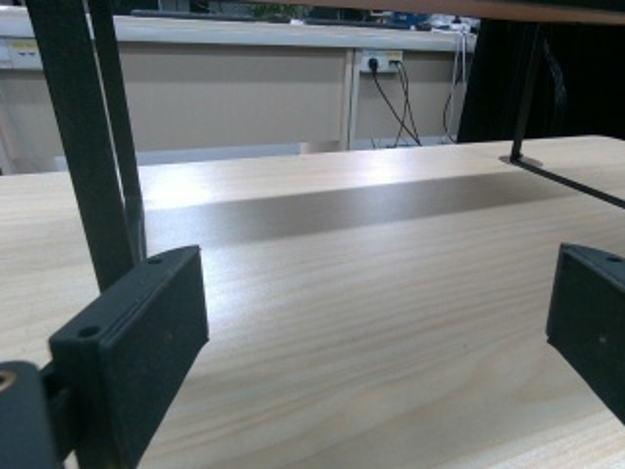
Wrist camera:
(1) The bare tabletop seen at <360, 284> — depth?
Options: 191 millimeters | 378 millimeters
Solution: 191 millimeters
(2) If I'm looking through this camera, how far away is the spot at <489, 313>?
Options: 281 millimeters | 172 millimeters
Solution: 172 millimeters
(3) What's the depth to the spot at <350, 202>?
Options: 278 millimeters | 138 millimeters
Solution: 278 millimeters
